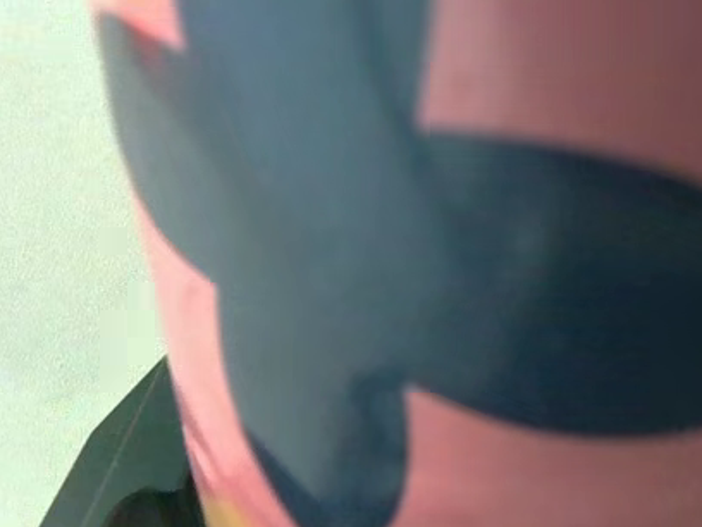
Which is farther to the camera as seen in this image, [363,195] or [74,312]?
[74,312]

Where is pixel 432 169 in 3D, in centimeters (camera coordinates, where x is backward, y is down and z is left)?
(-6.0, -0.8, -0.7)

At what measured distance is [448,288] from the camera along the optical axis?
6.1 cm

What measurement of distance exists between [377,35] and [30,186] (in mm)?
113

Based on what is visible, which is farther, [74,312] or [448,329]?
[74,312]

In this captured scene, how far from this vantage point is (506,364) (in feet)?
0.194

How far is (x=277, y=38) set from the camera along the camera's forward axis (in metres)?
0.065

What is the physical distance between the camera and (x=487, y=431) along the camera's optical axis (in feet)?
0.193

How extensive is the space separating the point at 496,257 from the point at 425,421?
16 millimetres

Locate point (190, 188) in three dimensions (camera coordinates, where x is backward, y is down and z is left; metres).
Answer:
(-0.072, -0.008, 0.016)

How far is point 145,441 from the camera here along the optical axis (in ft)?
0.232

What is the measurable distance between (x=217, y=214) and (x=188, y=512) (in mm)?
30

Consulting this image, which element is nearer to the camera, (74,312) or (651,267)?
(651,267)

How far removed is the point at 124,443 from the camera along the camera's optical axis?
0.071 m

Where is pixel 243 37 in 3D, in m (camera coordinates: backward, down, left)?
(-0.067, -0.022, 0.010)

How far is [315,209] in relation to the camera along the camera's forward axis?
0.066 metres

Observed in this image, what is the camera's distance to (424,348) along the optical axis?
62 millimetres

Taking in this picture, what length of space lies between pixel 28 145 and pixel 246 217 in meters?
0.103

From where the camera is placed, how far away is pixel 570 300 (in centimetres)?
5.7

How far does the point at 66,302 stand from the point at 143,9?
0.084 m

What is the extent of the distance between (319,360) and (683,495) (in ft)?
0.114
